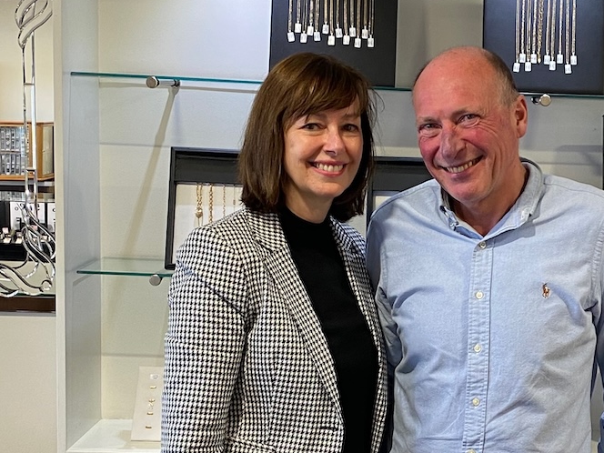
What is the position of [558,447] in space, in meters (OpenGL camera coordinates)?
(0.45, -0.38, -1.53)

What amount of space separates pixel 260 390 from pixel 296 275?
20 cm

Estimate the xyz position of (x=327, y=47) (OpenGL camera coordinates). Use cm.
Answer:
(6, 43, -222)

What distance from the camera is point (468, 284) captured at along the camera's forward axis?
61.9 inches

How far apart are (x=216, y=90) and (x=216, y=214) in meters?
0.34

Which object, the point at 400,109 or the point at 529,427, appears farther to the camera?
the point at 400,109

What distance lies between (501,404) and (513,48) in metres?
1.00

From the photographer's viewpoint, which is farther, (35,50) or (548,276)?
(35,50)

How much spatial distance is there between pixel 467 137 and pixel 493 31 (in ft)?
2.39

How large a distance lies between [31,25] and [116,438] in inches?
44.6

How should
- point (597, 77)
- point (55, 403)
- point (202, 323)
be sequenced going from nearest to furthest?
point (202, 323) < point (597, 77) < point (55, 403)

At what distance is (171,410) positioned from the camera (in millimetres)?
1471

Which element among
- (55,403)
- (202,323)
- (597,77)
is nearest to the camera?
(202,323)

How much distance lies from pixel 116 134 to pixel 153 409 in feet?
2.41

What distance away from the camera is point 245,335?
1.50 meters

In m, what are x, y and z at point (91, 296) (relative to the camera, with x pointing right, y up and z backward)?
(-0.55, -0.18, -2.41)

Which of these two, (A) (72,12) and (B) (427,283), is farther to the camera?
(A) (72,12)

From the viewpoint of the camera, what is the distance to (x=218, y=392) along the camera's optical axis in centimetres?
146

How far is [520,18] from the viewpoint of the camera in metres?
2.19

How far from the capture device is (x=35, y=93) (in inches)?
98.7

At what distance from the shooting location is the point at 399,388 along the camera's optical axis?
1.63 metres

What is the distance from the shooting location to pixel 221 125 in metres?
2.44

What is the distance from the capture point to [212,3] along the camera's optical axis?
244cm
